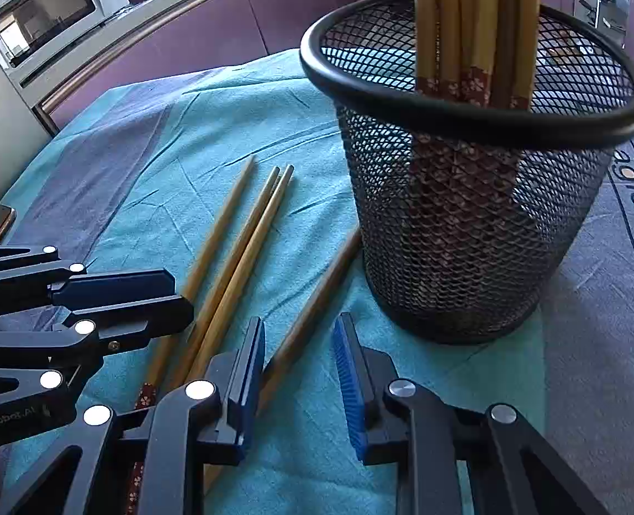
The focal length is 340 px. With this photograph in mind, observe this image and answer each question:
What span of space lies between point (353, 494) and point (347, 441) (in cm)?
1.9

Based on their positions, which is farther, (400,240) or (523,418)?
(400,240)

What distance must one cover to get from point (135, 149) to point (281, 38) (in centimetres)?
103.8

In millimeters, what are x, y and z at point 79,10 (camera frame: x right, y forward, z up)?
(-571, 501, 601)

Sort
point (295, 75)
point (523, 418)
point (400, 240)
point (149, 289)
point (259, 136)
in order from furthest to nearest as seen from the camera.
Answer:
point (295, 75)
point (259, 136)
point (149, 289)
point (400, 240)
point (523, 418)

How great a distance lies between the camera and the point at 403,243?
0.090 meters

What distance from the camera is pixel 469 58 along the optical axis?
0.257 feet

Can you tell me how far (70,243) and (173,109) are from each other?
0.436 feet

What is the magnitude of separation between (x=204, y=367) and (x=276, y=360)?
3.0cm

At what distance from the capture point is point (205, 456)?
6.5cm

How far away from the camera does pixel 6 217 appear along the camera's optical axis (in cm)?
24.0

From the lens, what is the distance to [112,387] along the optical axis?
0.416 ft

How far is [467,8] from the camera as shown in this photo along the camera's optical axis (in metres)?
0.072

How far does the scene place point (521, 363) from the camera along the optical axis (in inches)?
3.96

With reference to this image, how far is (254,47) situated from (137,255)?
3.233 ft

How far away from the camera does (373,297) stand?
0.129 metres

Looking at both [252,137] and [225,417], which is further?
[252,137]

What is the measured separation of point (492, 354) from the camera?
106mm

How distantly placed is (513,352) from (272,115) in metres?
0.196

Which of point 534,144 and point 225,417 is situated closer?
point 534,144

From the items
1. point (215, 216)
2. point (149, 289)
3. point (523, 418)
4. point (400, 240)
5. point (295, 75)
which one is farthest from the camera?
point (295, 75)

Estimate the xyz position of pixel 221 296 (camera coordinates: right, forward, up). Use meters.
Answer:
(-0.041, 0.143, -0.017)

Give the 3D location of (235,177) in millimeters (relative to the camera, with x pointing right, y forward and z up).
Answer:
(-47, 187, 46)
